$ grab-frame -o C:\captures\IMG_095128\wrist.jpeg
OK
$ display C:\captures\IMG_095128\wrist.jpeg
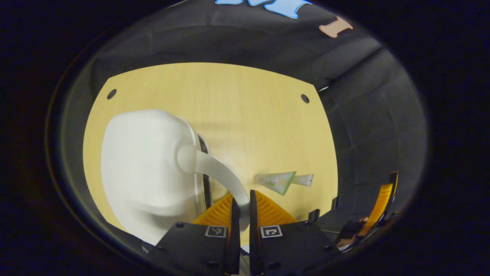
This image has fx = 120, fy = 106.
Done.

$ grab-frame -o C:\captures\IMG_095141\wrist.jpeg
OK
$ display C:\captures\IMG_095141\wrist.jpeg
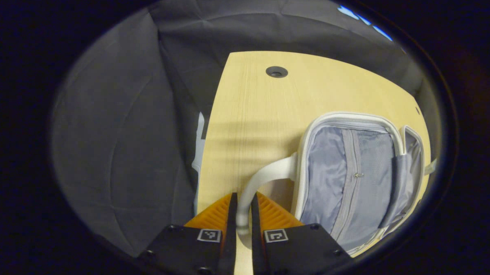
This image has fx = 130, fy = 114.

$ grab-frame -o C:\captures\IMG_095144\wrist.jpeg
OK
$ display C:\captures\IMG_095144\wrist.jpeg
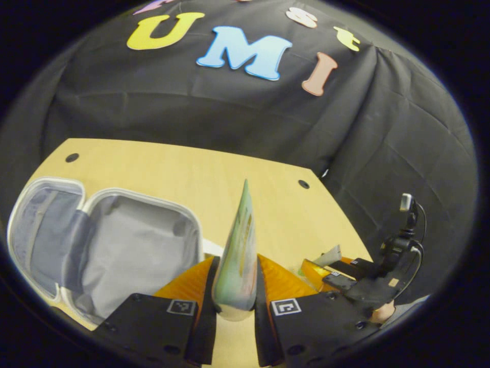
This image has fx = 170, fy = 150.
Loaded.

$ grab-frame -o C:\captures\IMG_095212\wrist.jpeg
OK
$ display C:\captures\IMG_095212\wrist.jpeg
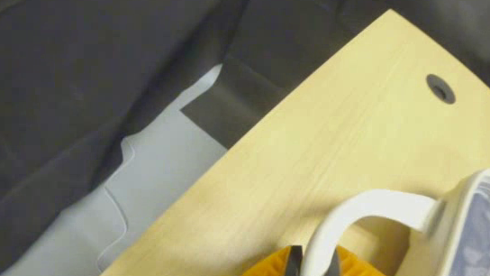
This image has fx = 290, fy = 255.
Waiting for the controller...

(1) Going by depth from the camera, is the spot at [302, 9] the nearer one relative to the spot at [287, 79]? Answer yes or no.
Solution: Yes
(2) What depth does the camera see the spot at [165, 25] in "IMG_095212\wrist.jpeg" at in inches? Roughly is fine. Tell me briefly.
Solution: About 25in.
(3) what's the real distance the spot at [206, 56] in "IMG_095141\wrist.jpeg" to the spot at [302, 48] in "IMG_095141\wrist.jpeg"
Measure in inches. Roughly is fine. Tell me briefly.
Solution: Somewhere around 21in.
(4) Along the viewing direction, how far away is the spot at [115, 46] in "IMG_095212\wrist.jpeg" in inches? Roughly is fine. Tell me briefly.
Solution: Around 22in.
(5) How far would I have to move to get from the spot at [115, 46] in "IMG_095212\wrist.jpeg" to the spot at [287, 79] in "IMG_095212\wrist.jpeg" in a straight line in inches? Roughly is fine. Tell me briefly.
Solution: Close to 25in.
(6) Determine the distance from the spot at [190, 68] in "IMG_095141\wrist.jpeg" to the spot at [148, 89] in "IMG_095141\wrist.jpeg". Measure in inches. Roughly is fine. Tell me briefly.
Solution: About 14in, straight-line.
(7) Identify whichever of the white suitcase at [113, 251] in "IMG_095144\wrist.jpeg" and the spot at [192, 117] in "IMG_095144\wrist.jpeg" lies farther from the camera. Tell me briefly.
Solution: The spot at [192, 117] in "IMG_095144\wrist.jpeg", it's more distant.
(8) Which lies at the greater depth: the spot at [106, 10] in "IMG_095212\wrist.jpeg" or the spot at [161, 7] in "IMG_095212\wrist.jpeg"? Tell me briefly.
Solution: It would be the spot at [161, 7] in "IMG_095212\wrist.jpeg".
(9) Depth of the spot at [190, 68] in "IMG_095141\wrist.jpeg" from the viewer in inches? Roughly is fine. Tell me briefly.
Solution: Estimated at 26in.
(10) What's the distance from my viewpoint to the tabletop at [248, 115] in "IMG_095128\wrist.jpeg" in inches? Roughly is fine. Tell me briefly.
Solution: 19in from the camera.
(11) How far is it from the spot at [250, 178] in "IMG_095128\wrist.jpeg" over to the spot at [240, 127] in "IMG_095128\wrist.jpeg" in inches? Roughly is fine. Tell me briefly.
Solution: Approximately 8in.
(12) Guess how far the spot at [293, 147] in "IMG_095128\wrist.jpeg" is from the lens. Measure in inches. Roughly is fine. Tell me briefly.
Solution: The spot at [293, 147] in "IMG_095128\wrist.jpeg" sits about 20in away.
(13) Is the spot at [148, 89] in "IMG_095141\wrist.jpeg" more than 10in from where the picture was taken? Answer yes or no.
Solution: Yes
